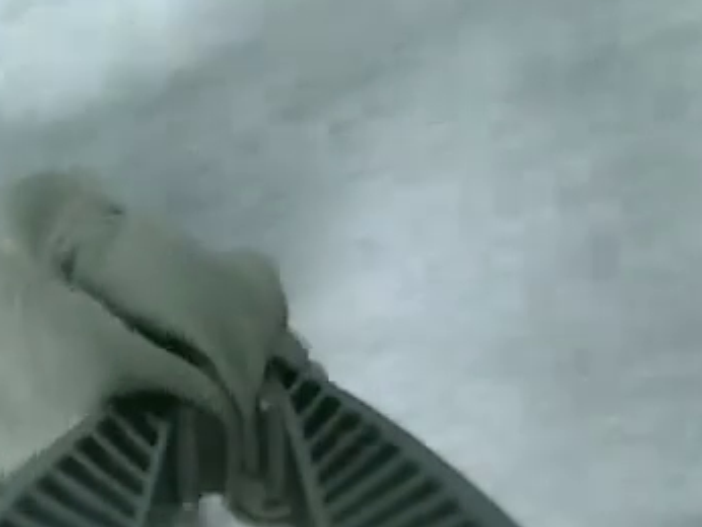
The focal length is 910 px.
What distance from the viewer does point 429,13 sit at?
26.3cm

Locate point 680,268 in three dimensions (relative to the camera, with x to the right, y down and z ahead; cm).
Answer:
(9.0, 0.1, 25.7)

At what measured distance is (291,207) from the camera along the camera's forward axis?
270 millimetres

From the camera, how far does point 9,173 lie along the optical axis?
0.280 meters

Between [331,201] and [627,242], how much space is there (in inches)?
3.28

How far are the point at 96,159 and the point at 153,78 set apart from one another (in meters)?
0.031

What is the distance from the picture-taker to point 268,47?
27.0 centimetres

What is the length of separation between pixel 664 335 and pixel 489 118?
0.250 ft

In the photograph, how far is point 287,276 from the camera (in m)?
0.271

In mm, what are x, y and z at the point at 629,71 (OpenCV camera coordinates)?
(77, -53, 257)

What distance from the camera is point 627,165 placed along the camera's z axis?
0.845 ft

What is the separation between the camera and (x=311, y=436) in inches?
4.55

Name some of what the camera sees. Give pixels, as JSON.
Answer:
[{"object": "bunched grey-green shirt", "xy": [76, 303]}]

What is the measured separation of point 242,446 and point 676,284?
0.553 ft

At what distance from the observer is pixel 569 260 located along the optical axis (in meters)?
0.260
